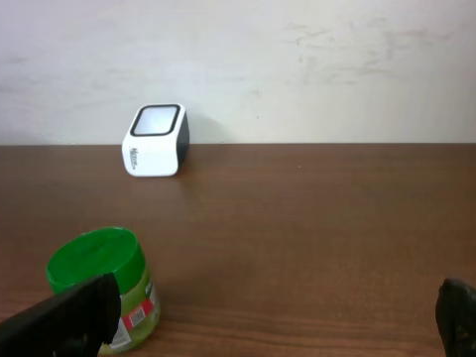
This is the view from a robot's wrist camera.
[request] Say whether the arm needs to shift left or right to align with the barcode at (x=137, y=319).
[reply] From what I can see, left.
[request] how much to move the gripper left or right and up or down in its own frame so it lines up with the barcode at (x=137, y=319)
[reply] It's 10.4 centimeters left and 13.6 centimeters down in the gripper's frame.
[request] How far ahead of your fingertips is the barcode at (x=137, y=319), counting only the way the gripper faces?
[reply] I'd say 11.0 centimeters.
